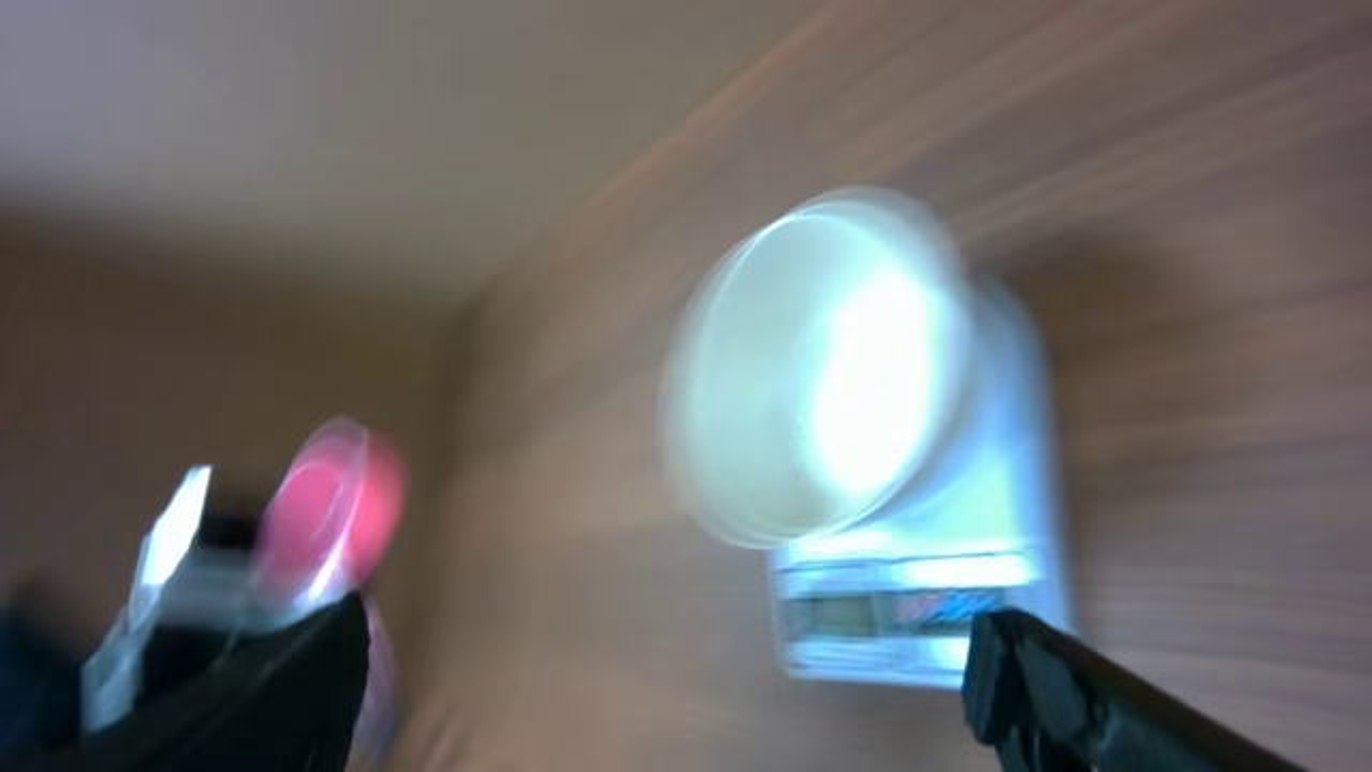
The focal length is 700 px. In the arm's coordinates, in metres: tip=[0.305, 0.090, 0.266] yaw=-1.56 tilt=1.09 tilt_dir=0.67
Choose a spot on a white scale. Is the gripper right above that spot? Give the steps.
White scale: pixel (884, 586)
Going straight down, the gripper lands at: (1235, 640)
Error right in the image ~ -0.144 m
Error up in the image ~ 0.027 m
Image right, in the arm's axes = (cos(yaw), sin(yaw)) = (cos(-1.56), sin(-1.56)) = (0.011, -1.000)
Image up, in the arm's axes = (-sin(yaw), cos(yaw)) = (1.000, 0.011)
Move = error right * image right + error up * image up = -0.144 * (0.011, -1.000) + 0.027 * (1.000, 0.011) = (0.025, 0.144) m
Goal = tip + move = (0.305, 0.090) + (0.025, 0.144) = (0.330, 0.234) m
Length of the move = sqrt(0.025**2 + 0.144**2) = 0.146 m
Lined up (within 0.02 m)? 0.146 >= 0.02, so no
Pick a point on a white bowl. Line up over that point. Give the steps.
White bowl: pixel (817, 372)
Going straight down, the gripper lands at: (1235, 640)
Error right in the image ~ -0.163 m
Error up in the image ~ 0.149 m
Image right, in the arm's axes = (cos(yaw), sin(yaw)) = (cos(-1.56), sin(-1.56)) = (0.011, -1.000)
Image up, in the arm's axes = (-sin(yaw), cos(yaw)) = (1.000, 0.011)
Move = error right * image right + error up * image up = -0.163 * (0.011, -1.000) + 0.149 * (1.000, 0.011) = (0.147, 0.165) m
Goal = tip + move = (0.305, 0.090) + (0.147, 0.165) = (0.452, 0.255) m
Length of the move = sqrt(0.147**2 + 0.165**2) = 0.221 m
Lined up to begin with (within 0.02 m)? 0.221 >= 0.02, so no
